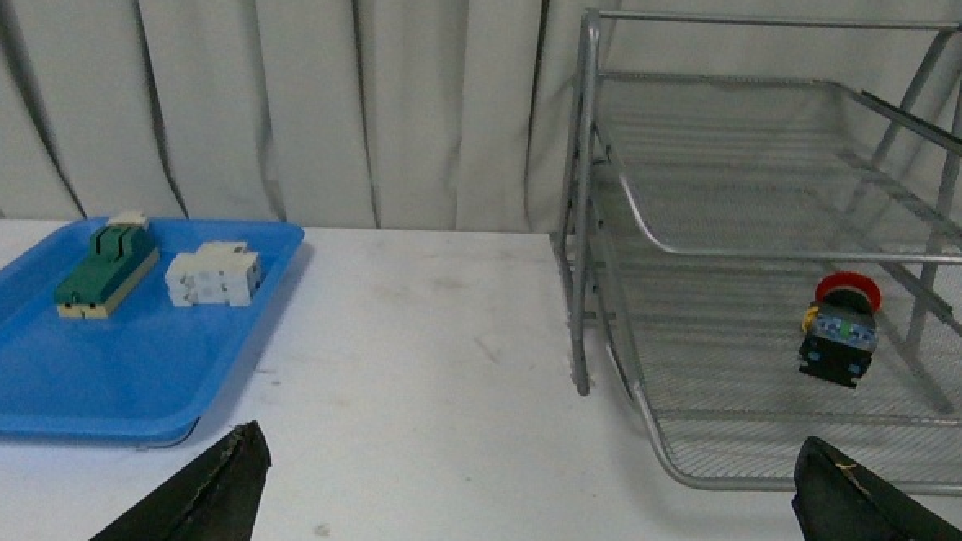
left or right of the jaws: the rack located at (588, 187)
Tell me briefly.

The rack? right.

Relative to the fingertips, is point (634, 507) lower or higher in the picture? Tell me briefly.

Point (634, 507) is lower in the picture.

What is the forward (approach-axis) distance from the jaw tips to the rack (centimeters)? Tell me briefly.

Roughly 40.8 centimetres ahead of the tips.

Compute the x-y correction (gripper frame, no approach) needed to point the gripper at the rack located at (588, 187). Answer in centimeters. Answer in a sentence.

Go 9.2 centimetres to the right and 11.4 centimetres down.

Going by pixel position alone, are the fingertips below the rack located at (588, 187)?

Yes.

